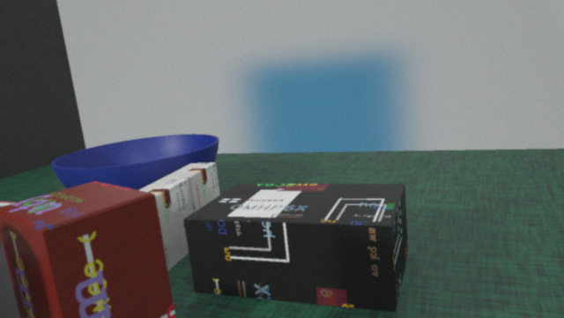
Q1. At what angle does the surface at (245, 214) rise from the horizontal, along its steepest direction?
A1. roughly 0°

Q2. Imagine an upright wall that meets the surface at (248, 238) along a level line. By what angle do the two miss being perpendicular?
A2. roughly 90°

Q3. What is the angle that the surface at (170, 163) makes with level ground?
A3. roughly 78°

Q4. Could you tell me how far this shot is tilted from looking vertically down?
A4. roughly 78°

